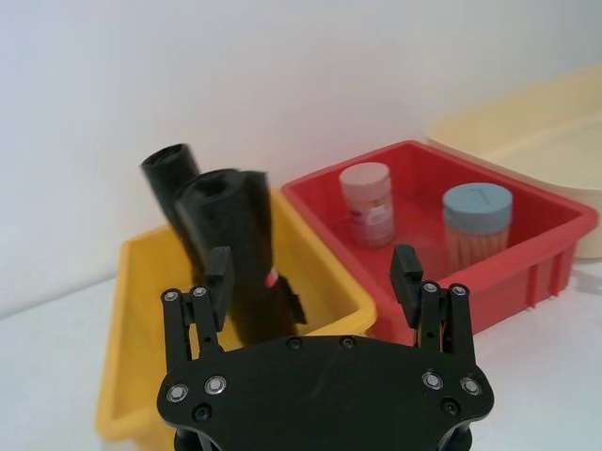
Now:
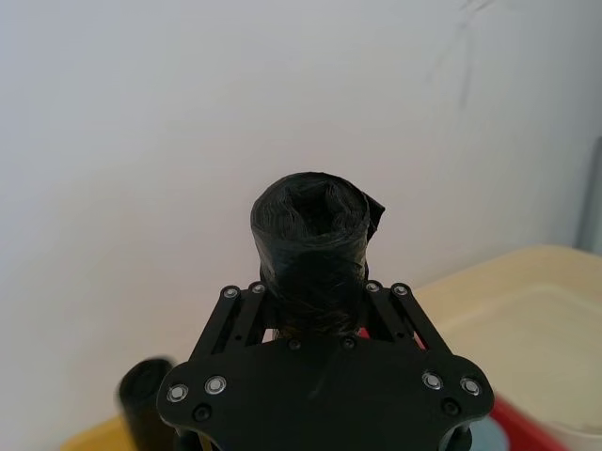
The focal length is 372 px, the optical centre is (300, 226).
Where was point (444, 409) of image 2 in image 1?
on the gripper
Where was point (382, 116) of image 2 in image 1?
out of view
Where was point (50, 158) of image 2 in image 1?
out of view
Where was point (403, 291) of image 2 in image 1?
on the gripper
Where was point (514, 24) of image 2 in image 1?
out of view
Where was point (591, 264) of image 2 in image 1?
out of view
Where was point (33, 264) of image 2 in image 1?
[74, 84]
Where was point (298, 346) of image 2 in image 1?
on the gripper
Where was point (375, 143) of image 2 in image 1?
out of view
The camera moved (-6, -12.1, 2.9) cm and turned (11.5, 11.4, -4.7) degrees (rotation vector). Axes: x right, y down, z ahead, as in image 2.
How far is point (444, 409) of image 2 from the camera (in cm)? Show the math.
Same point in image 1: it moves with the camera, so can't triangulate
Estimated depth ~ 10.0 cm
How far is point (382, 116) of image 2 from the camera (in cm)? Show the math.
Same point in image 1: out of view, so can't triangulate
Estimated depth ~ 46.1 cm
